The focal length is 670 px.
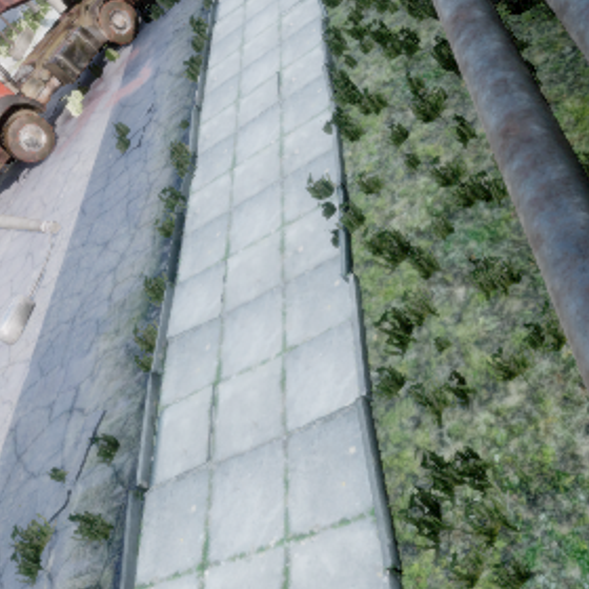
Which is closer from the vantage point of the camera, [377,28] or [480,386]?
[480,386]

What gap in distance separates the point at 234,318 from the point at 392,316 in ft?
9.00

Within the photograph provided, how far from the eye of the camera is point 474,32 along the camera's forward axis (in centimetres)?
649

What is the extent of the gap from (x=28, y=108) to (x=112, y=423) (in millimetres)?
11440

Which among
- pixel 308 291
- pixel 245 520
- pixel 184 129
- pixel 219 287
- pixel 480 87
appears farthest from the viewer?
pixel 184 129

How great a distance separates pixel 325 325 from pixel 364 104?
333 centimetres

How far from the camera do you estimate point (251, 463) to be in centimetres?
734

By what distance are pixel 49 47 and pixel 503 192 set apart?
15.2m

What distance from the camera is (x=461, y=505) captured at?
5.73 m

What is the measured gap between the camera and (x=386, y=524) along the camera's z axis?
5909 millimetres

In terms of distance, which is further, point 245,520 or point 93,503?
point 93,503

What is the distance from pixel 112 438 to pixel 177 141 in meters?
6.19

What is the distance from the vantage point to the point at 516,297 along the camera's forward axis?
20.7 feet

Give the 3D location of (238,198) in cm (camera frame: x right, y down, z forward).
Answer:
(-87, -151, 1023)

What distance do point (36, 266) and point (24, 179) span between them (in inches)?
193

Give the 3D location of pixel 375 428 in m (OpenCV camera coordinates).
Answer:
(0.73, 1.17, 6.59)

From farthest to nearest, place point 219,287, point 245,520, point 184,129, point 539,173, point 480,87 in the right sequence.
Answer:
point 184,129
point 219,287
point 245,520
point 480,87
point 539,173

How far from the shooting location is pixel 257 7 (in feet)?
45.9

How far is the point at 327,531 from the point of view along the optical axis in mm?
6387

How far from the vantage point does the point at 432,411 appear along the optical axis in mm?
6015

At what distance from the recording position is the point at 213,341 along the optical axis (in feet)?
28.8

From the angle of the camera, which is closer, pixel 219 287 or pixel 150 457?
pixel 150 457

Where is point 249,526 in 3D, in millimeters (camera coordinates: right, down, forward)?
(-450, 2141, 6961)
